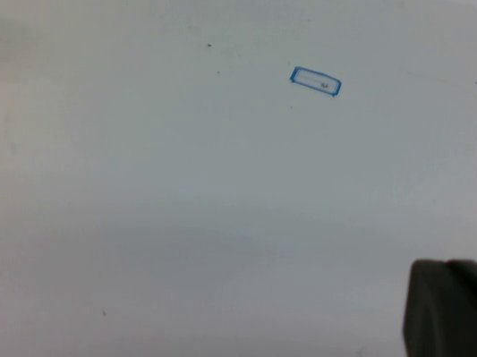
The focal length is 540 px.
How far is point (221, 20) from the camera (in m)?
0.452
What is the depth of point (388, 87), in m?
0.428
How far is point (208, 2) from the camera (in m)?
0.469
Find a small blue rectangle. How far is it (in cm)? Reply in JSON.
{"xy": [314, 80], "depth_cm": 41.6}
